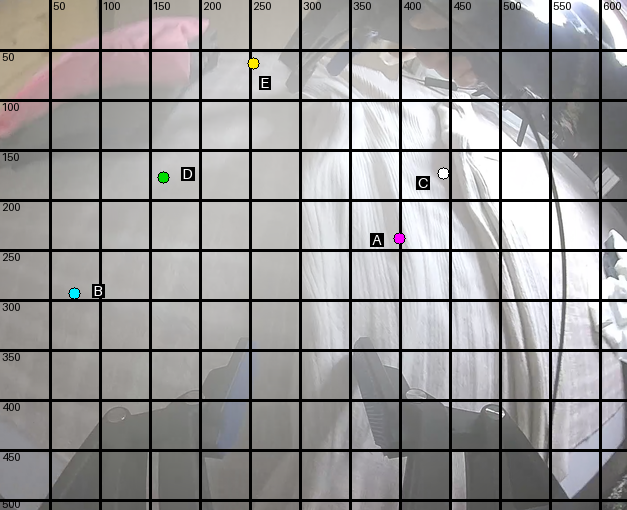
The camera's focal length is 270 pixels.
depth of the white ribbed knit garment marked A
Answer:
18 cm
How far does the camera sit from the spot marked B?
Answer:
14 cm
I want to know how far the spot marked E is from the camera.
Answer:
36 cm
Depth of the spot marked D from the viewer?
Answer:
20 cm
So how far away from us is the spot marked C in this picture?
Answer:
25 cm
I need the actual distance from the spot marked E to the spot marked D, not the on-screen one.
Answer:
29 cm
